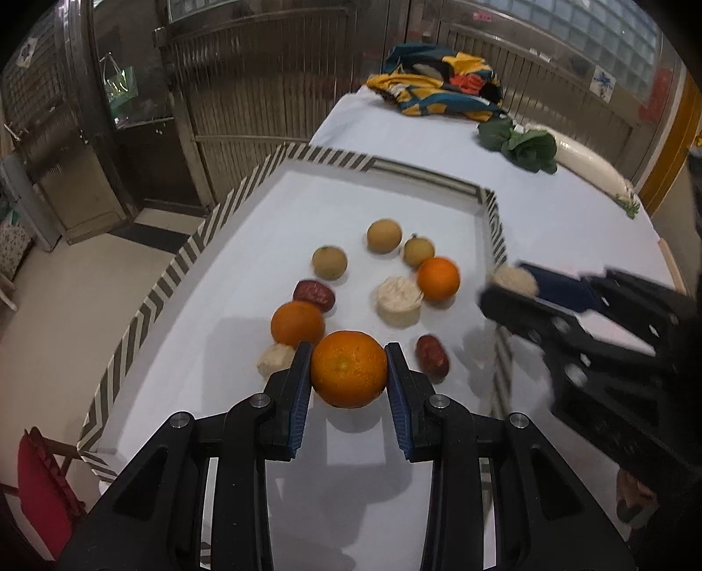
**Question:** The striped tray — depth?
**Answer:** 16.0 cm

**Question:** Before I do anything, I need to know how wide the date is.
**Answer:** 1.9 cm

**Question:** Please tell me the depth of the date as seen from the camera.
**Answer:** 15.1 cm

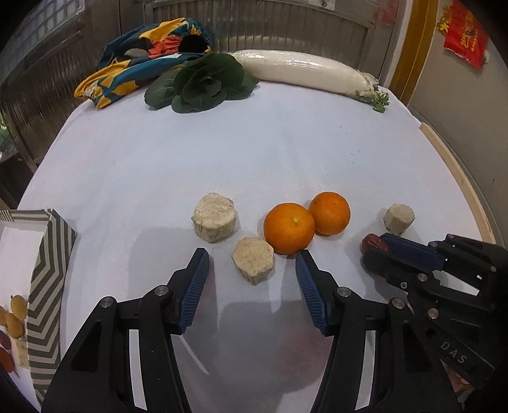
**Question:** The larger chunk — depth?
**Answer:** 12.4 cm

**Question:** Before I do anything, I need to know how wide the larger chunk is.
**Answer:** 3.0 cm

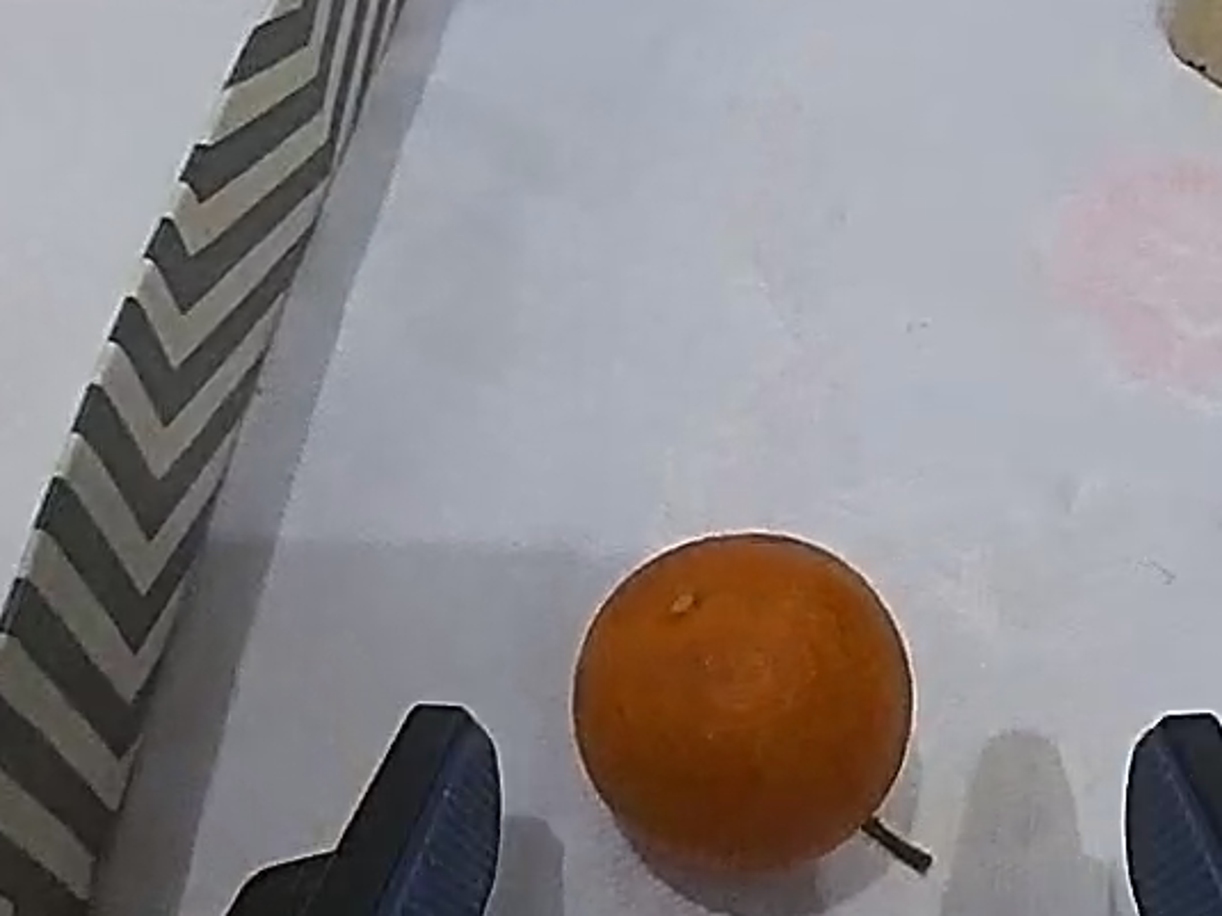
**Question:** The lone orange — depth?
**Answer:** 11.9 cm

**Question:** Before I do anything, I need to know how wide the lone orange is.
**Answer:** 3.1 cm

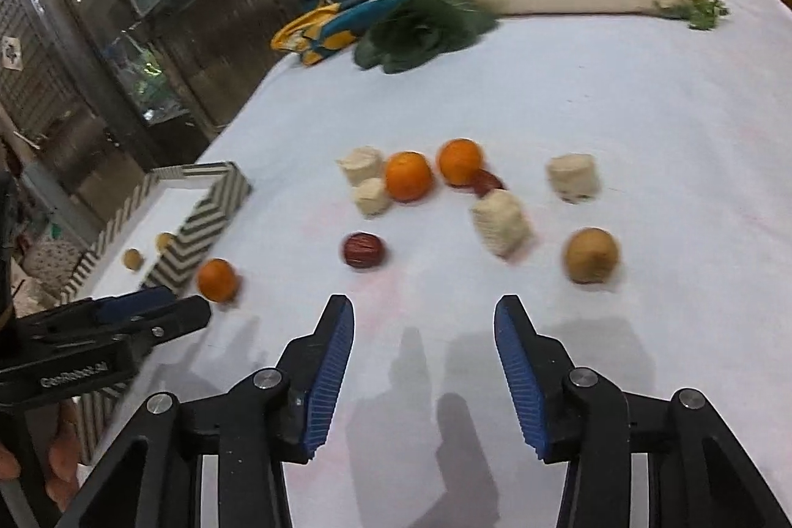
**Question:** The date — depth?
**Answer:** 22.3 cm

